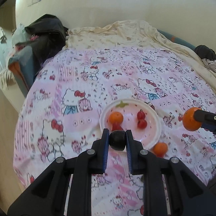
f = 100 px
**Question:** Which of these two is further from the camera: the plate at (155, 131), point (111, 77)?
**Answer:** Point (111, 77)

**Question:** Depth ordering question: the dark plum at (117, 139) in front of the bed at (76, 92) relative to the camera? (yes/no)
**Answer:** Yes

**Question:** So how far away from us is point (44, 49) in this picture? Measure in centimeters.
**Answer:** 57.5 cm

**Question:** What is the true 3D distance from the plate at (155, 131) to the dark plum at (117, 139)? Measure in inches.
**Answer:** 9.5 in

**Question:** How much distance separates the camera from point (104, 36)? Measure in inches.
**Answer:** 40.2 in

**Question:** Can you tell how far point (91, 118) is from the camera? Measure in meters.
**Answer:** 0.317 m

